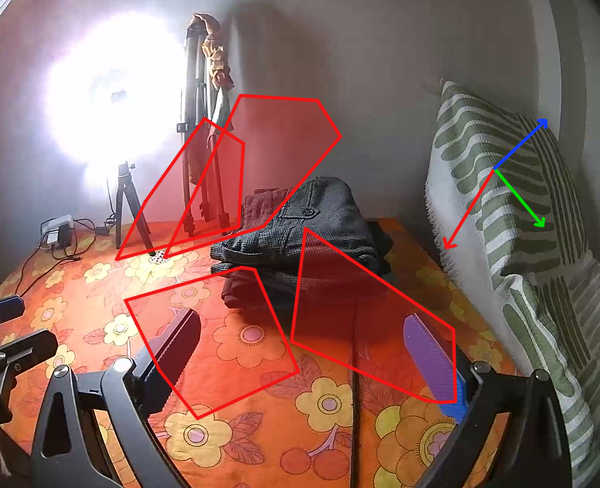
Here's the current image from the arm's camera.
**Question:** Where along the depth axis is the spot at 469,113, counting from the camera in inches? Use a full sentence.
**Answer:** The camera sees the spot at 469,113 at a depth of 16.1 in.

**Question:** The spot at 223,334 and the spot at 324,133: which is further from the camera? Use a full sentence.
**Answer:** Between the spot at 223,334 and the spot at 324,133, the greater distance from the camera belongs to the spot at 324,133.

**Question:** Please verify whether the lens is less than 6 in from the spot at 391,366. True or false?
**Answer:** False

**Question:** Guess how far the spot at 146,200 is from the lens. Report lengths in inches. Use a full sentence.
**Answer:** The spot at 146,200 is at a depth of 22.6 in.

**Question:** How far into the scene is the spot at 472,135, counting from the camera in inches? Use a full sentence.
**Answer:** The spot at 472,135 appears at a camera distance of 16.0 in.

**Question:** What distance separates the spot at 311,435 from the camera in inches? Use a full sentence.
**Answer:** In camera coordinates, the spot at 311,435 has a depth of 7.8 in.

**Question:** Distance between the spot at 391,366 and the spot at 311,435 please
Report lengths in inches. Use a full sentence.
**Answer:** From the spot at 391,366 to the spot at 311,435 it is 5.2 in.

